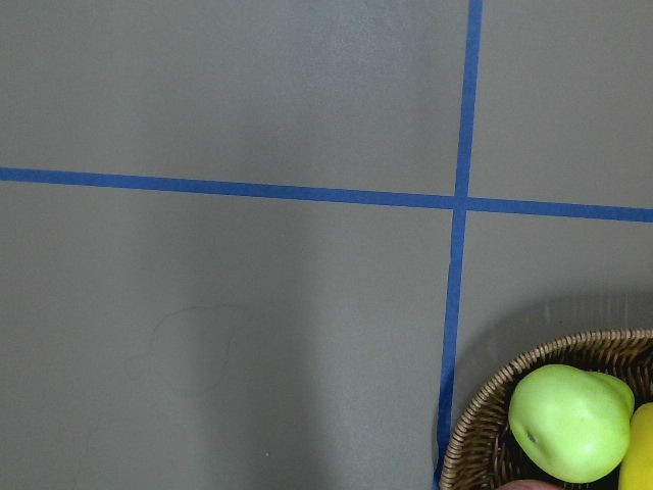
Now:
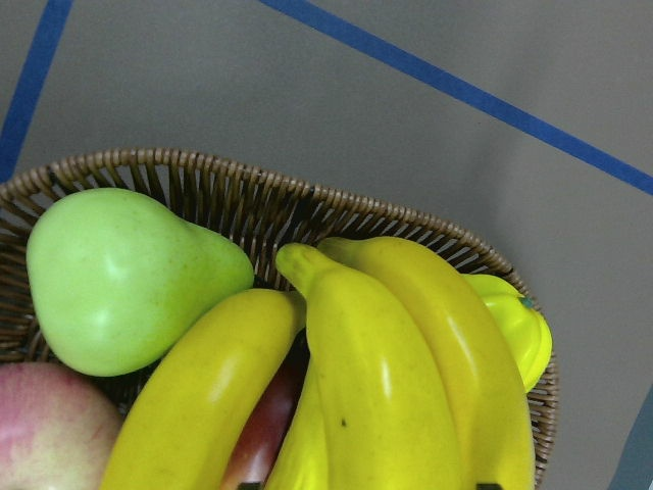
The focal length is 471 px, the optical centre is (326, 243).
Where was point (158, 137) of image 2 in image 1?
[531, 318]
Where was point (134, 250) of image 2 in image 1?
[601, 406]
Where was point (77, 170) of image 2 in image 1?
[526, 362]
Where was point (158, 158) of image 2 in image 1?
[569, 342]
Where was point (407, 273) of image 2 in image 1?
out of view
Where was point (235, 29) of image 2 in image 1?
[559, 238]
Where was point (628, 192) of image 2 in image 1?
out of view
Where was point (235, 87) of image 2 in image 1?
[568, 272]
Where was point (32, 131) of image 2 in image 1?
[459, 337]
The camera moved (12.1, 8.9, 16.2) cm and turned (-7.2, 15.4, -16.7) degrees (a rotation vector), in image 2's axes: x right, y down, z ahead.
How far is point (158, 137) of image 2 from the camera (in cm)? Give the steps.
In image 1: (531, 318)
Lens distortion: small
With the camera's turn undone = (531, 318) rotated by (7.2, -15.4, 16.7) degrees = (374, 289)
Disparity in x = 374 - 158 = 216 px
Pixels from centre = 374 - 326 = 48 px
Depth = (focal length × move right - pixels from centre × move ahead) / disparity = (471 × 12.1 - 48 × 16.2) / 216 = (5699.1 - 777.6) / 216 = 4921.5 / 216 = 22.8 cm
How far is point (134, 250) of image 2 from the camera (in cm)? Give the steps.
In image 1: (601, 406)
Lens distortion: small
With the camera's turn undone = (601, 406) rotated by (7.2, -15.4, 16.7) degrees = (405, 376)
Disparity in x = 405 - 134 = 271 px
Pixels from centre = 405 - 326 = 79 px
Depth = (focal length × move right - pixels from centre × move ahead) / disparity = (471 × 12.1 - 79 × 16.2) / 271 = (5699.1 - 1279.8) / 271 = 4419.3 / 271 = 16.3 cm
